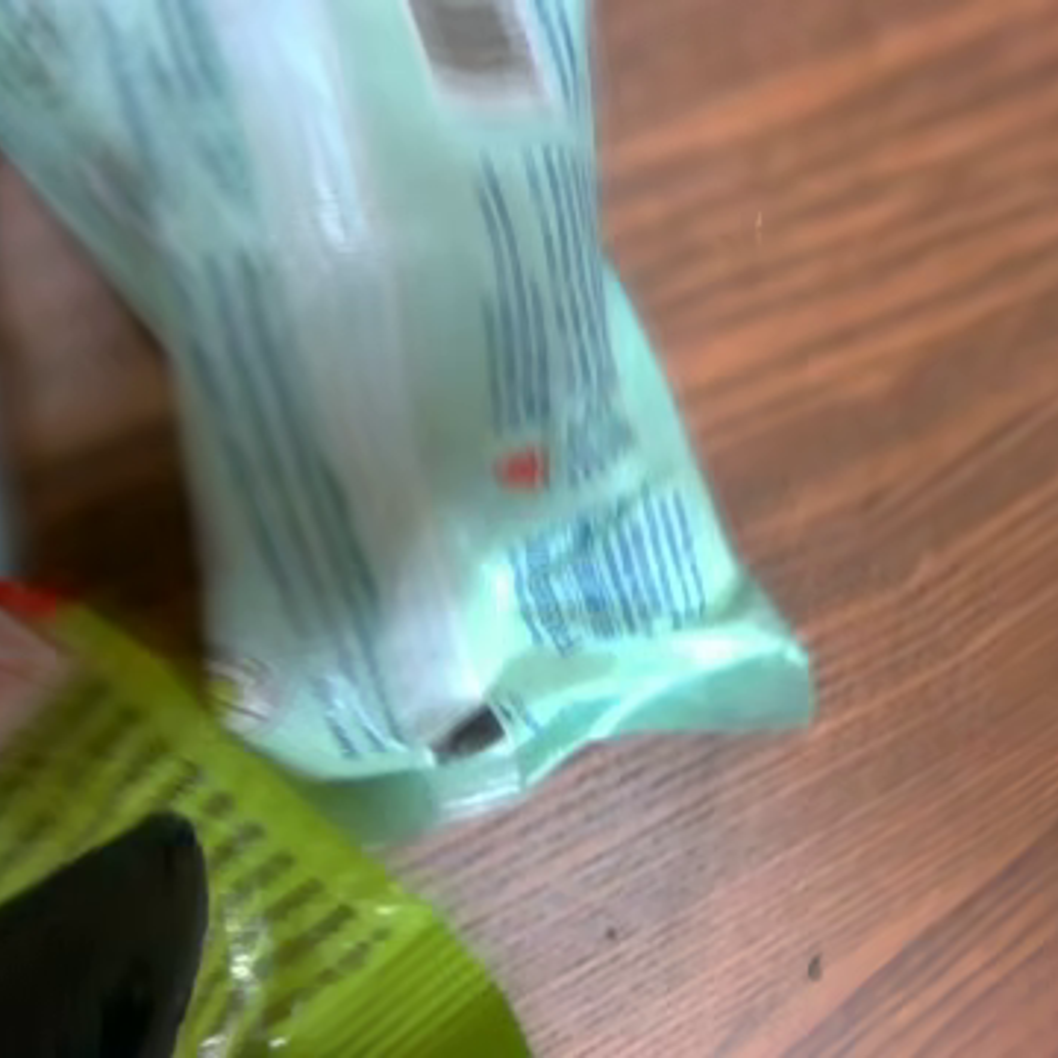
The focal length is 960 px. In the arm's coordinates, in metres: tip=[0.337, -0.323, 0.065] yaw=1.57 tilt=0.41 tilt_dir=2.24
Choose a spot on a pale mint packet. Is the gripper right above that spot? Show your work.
Pale mint packet: pixel (310, 160)
Spot straight below the gripper: (539, 745)
Gap right in the picture ≈ -0.025 m
Gap up in the picture ≈ 0.069 m
Picture right, in the arm's axes = (cos(yaw), sin(yaw)) = (cos(1.57), sin(1.57)) = (0.001, 1.000)
Picture up, in the arm's axes = (-sin(yaw), cos(yaw)) = (-1.000, 0.001)
Move = gap right · picture right + gap up · picture up = -0.025 · (0.001, 1.000) + 0.069 · (-1.000, 0.001) = (-0.069, -0.025) m
Target = tip + move = (0.337, -0.323) + (-0.069, -0.025) = (0.268, -0.348) m
Length of the move = √((-0.069)² + (-0.025)²) = 0.073 m
Lined up (within 0.02 m)? 0.073 ≥ 0.02, so no
